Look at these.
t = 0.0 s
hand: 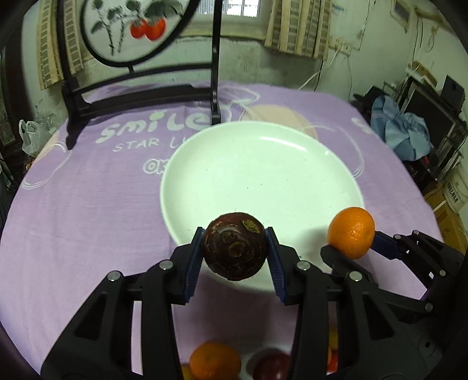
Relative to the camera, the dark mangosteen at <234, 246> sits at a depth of 3.7 inches.
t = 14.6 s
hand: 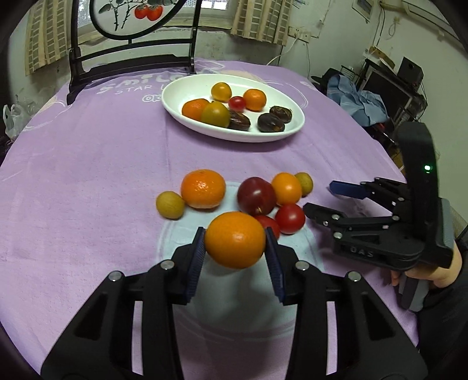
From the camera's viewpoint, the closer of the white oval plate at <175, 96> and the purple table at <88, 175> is the purple table.
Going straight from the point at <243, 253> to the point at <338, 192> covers 7.0 inches.
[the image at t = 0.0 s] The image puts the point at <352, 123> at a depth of 14.3 inches.
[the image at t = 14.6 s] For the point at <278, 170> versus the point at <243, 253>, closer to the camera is the point at <243, 253>.
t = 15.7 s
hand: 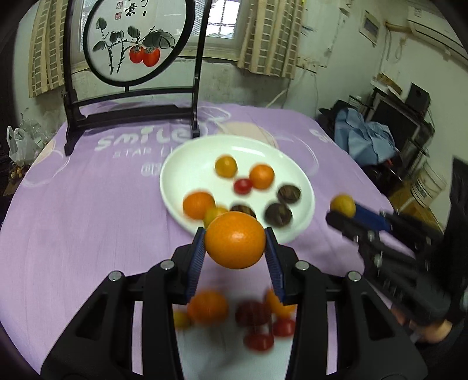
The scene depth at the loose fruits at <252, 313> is 5.7 inches.
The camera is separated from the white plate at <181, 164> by 12.0 inches.
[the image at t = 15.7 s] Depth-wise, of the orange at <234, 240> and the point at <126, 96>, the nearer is the orange at <234, 240>.
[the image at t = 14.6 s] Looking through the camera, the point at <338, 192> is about 8.3 inches away.
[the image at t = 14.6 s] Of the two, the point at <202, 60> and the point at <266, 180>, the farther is the point at <202, 60>.
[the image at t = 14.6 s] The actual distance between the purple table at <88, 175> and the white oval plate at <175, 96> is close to 8.0 inches.
